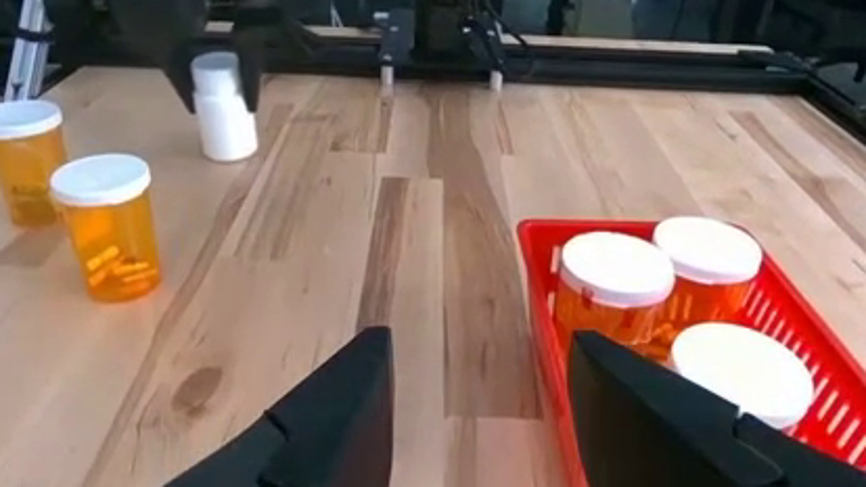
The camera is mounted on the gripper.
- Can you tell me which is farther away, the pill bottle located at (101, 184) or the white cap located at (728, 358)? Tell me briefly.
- the pill bottle
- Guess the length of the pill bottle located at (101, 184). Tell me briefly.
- My estimate is 0.075 m.
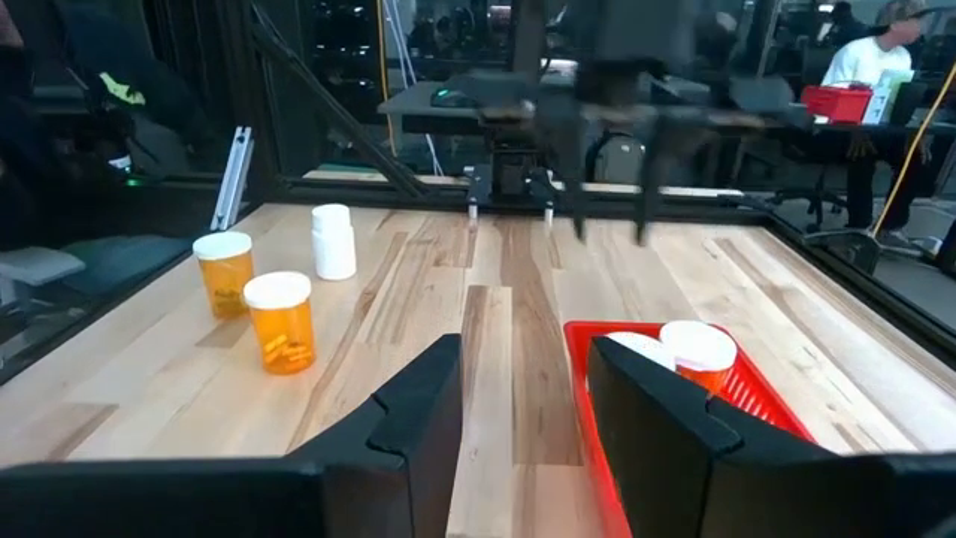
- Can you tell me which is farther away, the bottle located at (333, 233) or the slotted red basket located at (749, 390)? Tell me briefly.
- the bottle
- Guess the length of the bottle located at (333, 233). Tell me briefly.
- My estimate is 0.076 m.
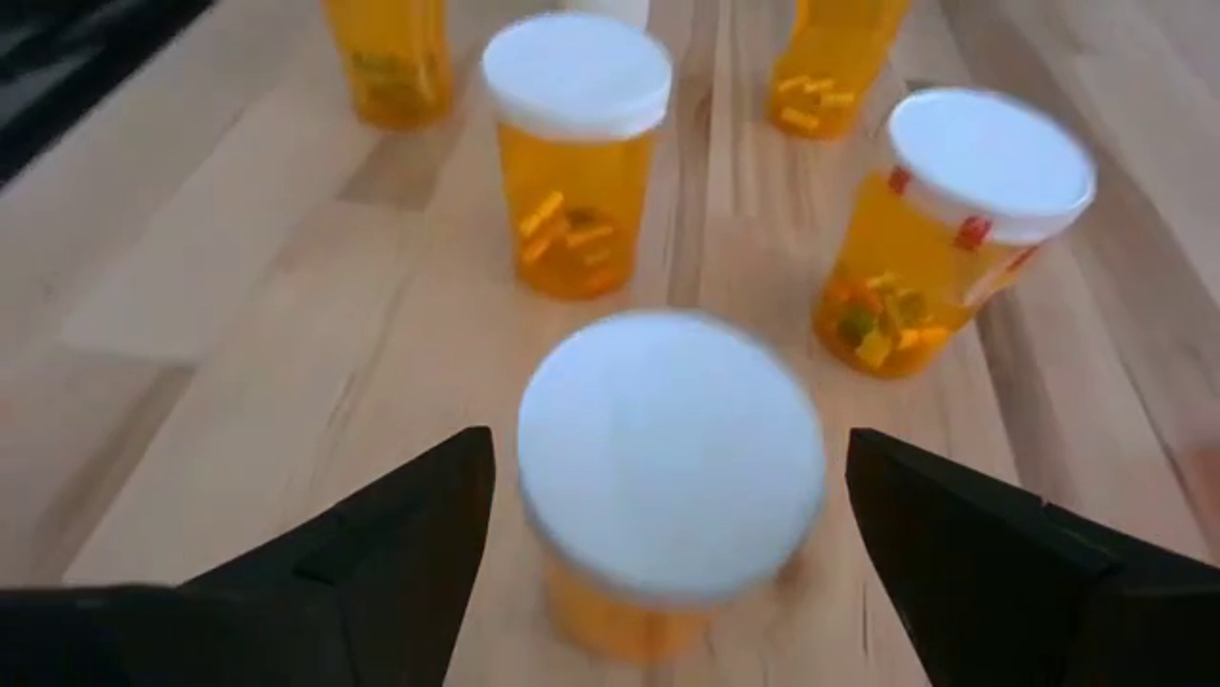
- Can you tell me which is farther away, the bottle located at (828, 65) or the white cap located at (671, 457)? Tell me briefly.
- the bottle
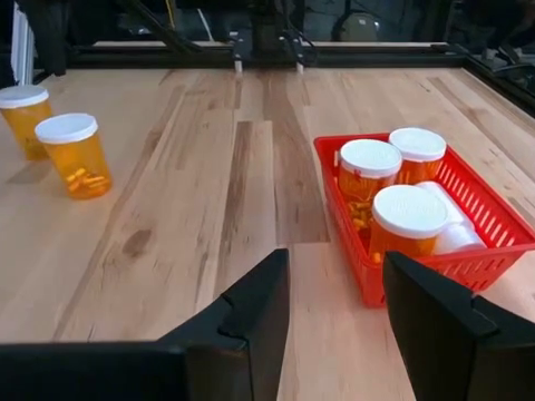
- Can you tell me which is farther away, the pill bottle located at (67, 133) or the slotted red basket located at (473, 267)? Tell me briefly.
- the pill bottle
